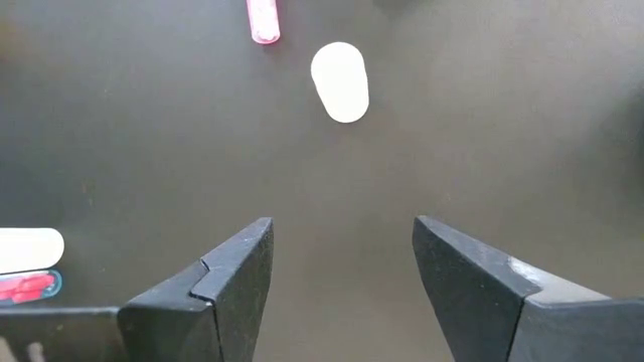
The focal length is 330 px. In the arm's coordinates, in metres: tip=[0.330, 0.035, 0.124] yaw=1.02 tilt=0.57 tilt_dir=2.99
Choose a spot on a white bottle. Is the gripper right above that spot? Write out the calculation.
White bottle: pixel (340, 81)
Going straight down, the gripper lands at: (379, 236)
Error right in the image ≈ -0.016 m
Error up in the image ≈ 0.090 m
Image right, in the arm's axes = (cos(yaw), sin(yaw)) = (cos(1.02), sin(1.02)) = (0.523, 0.852)
Image up, in the arm's axes = (-sin(yaw), cos(yaw)) = (-0.852, 0.523)
Move = error right × image right + error up × image up = -0.016 × (0.523, 0.852) + 0.090 × (-0.852, 0.523) = (-0.085, 0.033) m
Goal = tip + move = (0.330, 0.035) + (-0.085, 0.033) = (0.245, 0.068) m
Distance to move = √((-0.085)² + 0.033²) = 0.091 m
Lined up (within 0.02 m)? 0.091 ≥ 0.02, so no
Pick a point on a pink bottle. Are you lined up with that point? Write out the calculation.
Pink bottle: pixel (264, 20)
Going straight down, the gripper lands at: (379, 236)
Error right in the image ≈ -0.085 m
Error up in the image ≈ 0.166 m
Image right, in the arm's axes = (cos(yaw), sin(yaw)) = (cos(1.02), sin(1.02)) = (0.523, 0.852)
Image up, in the arm's axes = (-sin(yaw), cos(yaw)) = (-0.852, 0.523)
Move = error right × image right + error up × image up = -0.085 × (0.523, 0.852) + 0.166 × (-0.852, 0.523) = (-0.186, 0.014) m
Goal = tip + move = (0.330, 0.035) + (-0.186, 0.014) = (0.144, 0.049) m
Distance to move = √((-0.186)² + 0.014²) = 0.187 m
Lined up (within 0.02 m)? 0.187 ≥ 0.02, so no
